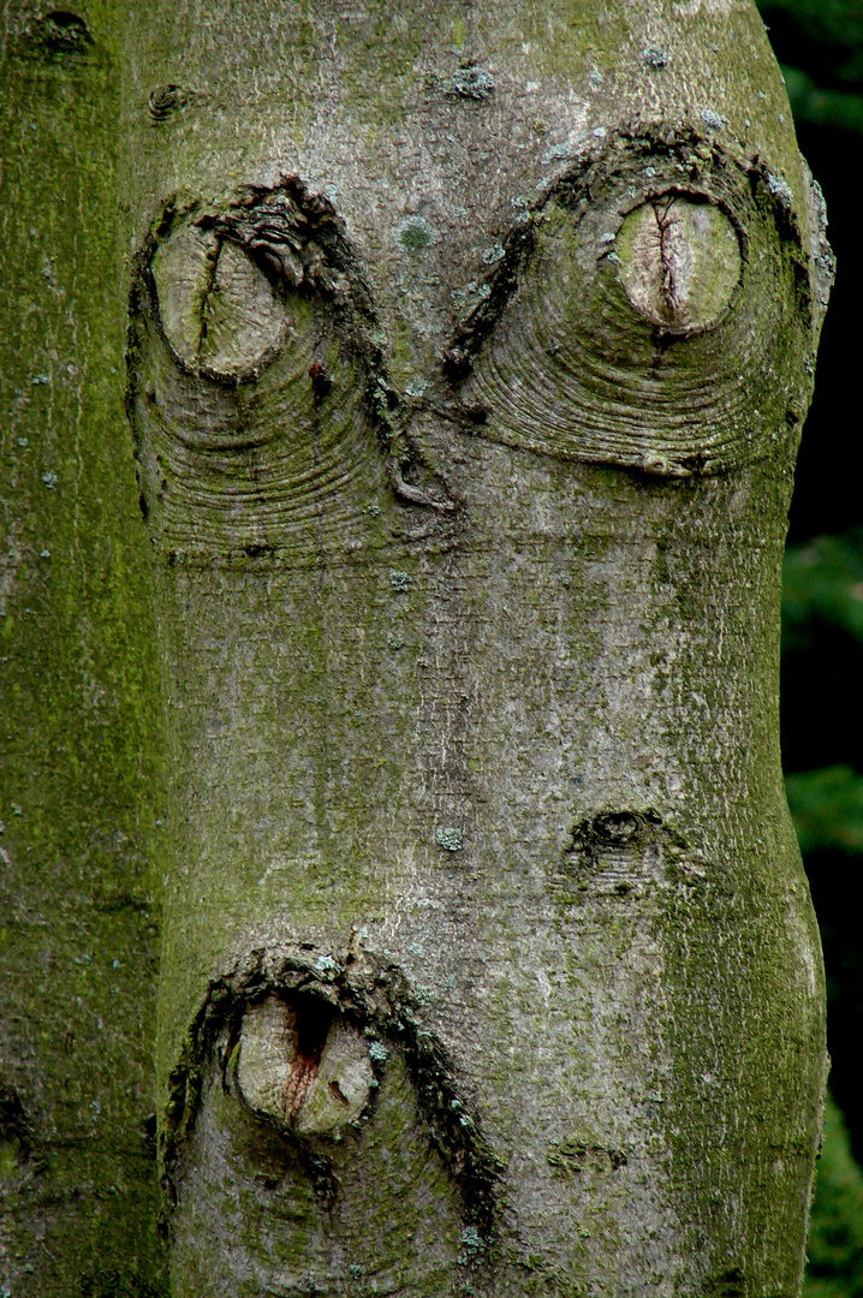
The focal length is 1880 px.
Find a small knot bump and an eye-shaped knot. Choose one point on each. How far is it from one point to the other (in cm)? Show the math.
Small knot bump: pixel (679, 262), depth ~ 104.9 cm
Eye-shaped knot: pixel (215, 304), depth ~ 107.4 cm
Offset in the image plane ~ 26.2 cm
Depth offset = 107.4 - 104.9 = 2.5 cm
Straight-line distance = sqrt(offset in the image plane**2 + depth offset**2) = sqrt(26.2**2 + 2.5**2) = 26.3 cm
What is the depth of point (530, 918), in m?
1.054
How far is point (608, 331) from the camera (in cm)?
105.0
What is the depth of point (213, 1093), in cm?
107.4
